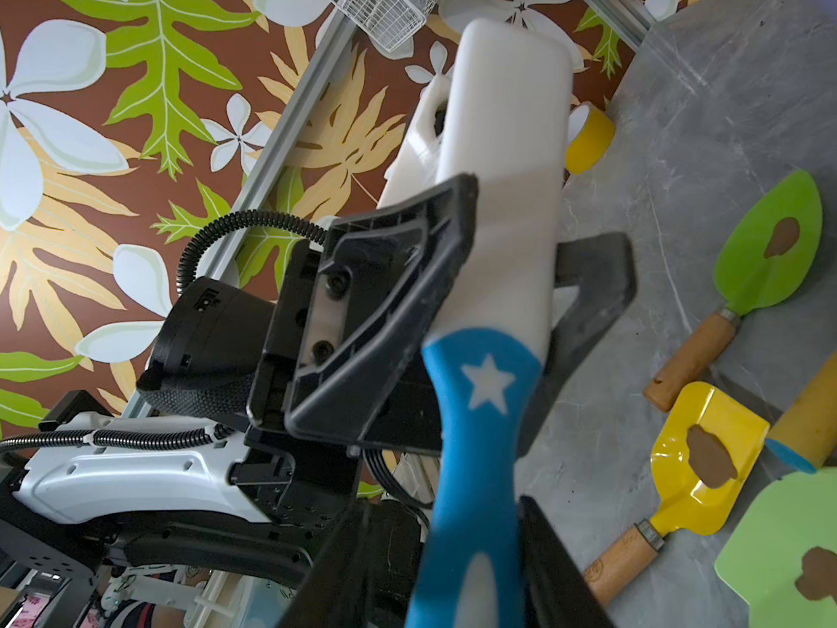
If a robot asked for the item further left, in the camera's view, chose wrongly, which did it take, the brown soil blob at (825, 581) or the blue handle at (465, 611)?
the brown soil blob

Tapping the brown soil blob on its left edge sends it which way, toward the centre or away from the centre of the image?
away from the centre

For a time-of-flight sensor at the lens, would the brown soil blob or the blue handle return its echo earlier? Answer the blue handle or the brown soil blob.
the blue handle

